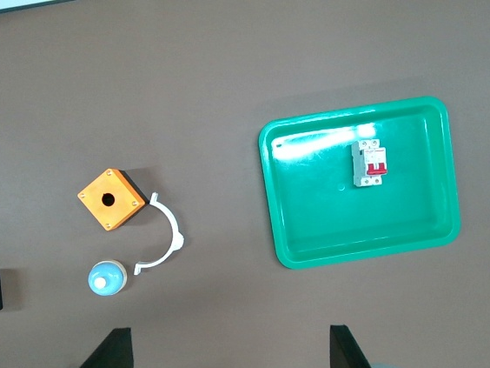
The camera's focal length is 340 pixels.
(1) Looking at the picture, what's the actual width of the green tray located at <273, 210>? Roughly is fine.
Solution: It's about 33 cm across.
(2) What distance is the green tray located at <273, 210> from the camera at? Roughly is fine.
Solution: 60 cm, roughly.
